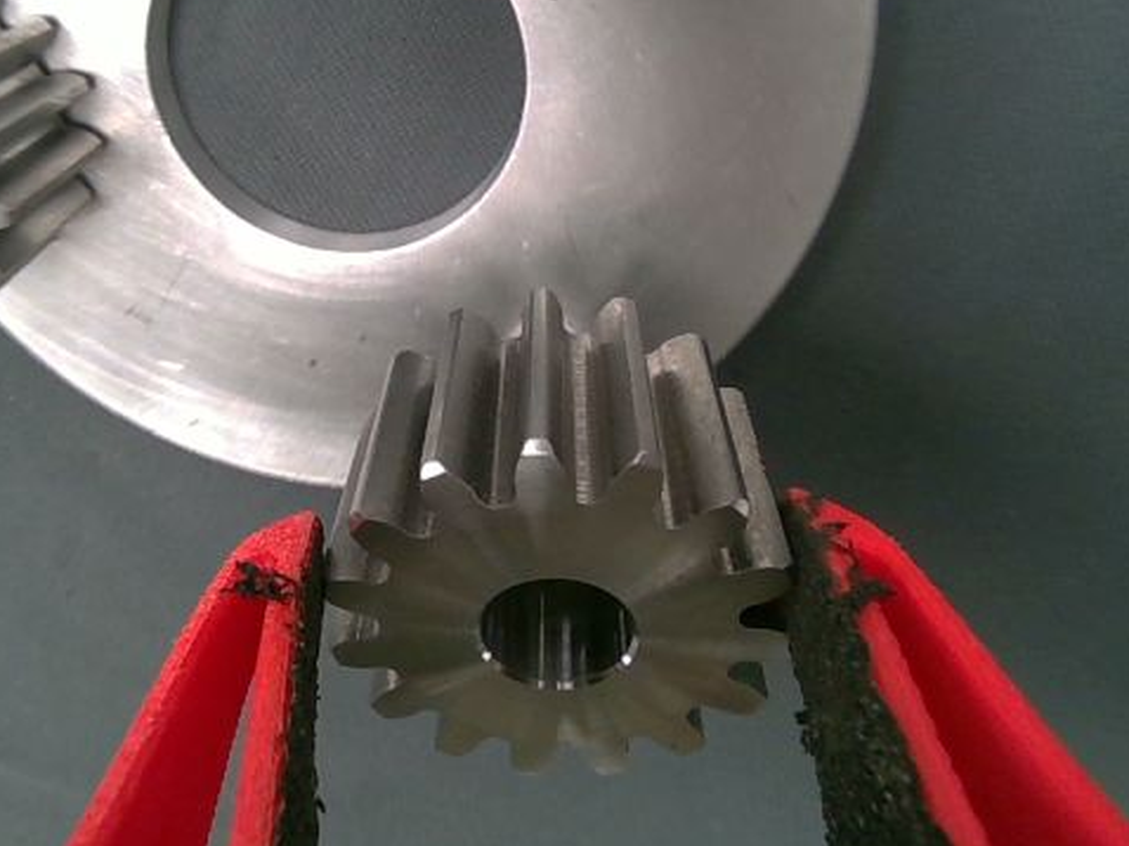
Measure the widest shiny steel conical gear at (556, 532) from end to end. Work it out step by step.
Real span: about 4.2 cm
Edge pixels: (342, 508), (787, 559)
Span in pixels = sqrt((787 - 342)^2 + (559 - 508)^2) = 448 px
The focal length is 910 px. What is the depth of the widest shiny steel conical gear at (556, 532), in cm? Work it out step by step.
Depth = focal length * real span / span in pixels = 910 * 4.2 / 448 = 8.5 cm
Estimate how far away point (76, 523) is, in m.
0.170
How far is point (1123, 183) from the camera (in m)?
0.128
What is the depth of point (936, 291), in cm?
13.7
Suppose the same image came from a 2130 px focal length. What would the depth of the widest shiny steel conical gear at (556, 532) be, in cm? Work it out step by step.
Depth = focal length * real span / span in pixels = 2130 * 4.2 / 448 = 20.0 cm
